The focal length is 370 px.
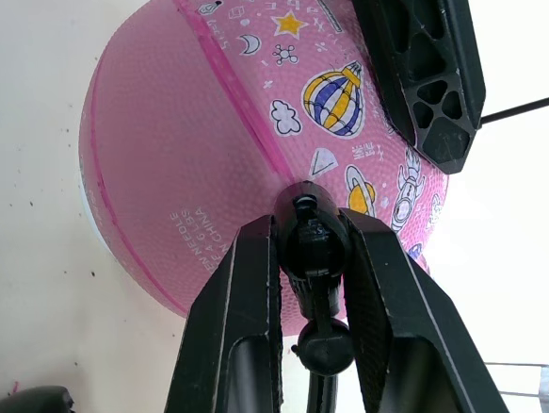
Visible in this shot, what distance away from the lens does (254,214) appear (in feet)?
0.34

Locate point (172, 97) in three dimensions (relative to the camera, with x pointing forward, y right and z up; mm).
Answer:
(107, -30, 32)

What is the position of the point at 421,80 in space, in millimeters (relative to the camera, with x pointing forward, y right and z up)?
(103, 41, 35)

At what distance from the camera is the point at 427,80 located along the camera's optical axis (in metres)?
0.10

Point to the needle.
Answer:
(309, 233)

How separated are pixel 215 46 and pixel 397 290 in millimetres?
82

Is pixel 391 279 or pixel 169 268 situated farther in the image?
pixel 169 268

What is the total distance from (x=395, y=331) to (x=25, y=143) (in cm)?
19.6

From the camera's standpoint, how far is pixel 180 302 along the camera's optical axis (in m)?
0.13

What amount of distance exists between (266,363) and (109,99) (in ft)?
0.33

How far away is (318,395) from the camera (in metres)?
0.09

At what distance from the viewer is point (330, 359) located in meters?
0.09

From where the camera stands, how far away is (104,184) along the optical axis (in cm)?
12.3

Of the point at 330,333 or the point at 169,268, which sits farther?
the point at 169,268

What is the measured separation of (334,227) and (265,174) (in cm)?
2.7

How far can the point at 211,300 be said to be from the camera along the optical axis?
0.218ft

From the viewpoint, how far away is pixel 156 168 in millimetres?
111

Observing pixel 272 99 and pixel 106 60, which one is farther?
pixel 106 60
